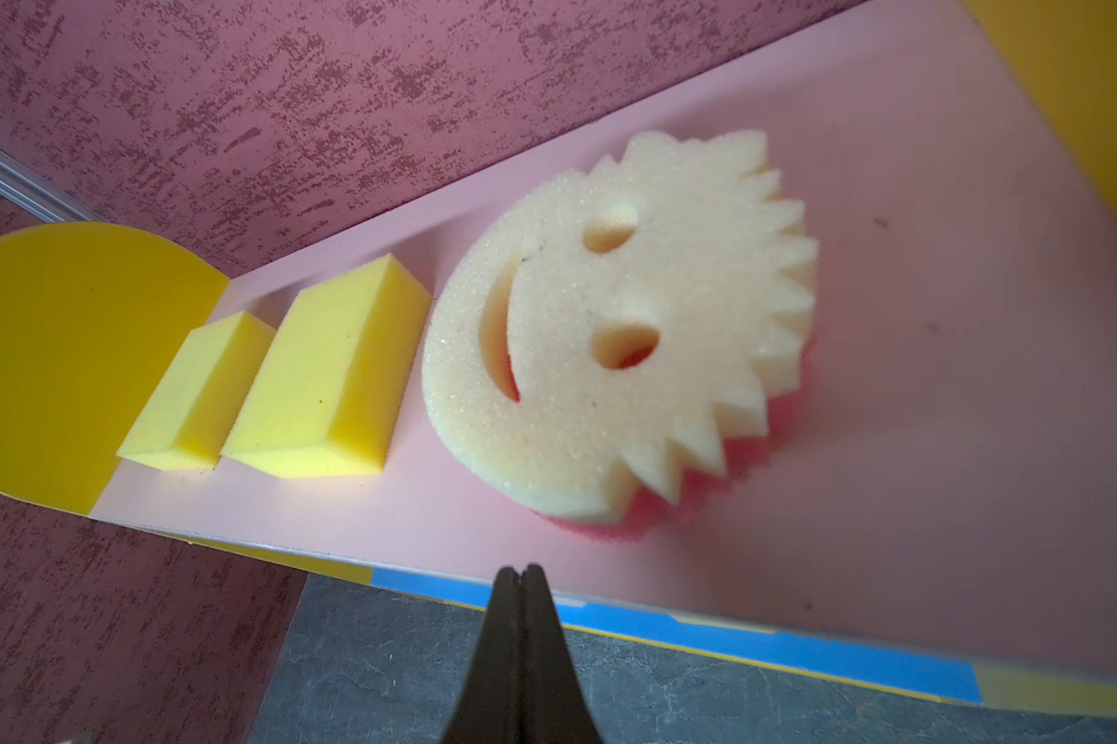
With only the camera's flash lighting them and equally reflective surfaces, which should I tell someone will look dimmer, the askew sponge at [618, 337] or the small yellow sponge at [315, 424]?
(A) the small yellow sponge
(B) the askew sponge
(A) the small yellow sponge
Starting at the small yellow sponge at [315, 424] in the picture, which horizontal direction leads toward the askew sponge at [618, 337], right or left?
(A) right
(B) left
(A) right
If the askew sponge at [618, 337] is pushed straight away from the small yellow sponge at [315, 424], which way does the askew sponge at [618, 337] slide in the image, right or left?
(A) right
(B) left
(A) right
